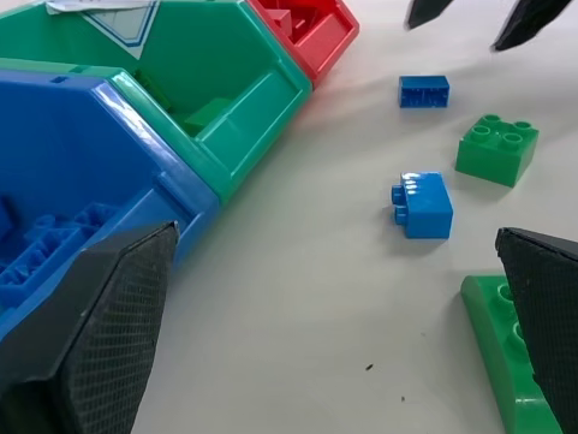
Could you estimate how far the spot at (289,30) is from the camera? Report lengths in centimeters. 29 centimeters
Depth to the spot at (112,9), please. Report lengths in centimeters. 28 centimeters
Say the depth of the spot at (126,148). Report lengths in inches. 7 inches
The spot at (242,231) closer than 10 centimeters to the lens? no
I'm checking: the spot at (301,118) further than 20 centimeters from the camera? yes
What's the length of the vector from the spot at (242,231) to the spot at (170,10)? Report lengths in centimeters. 14 centimeters
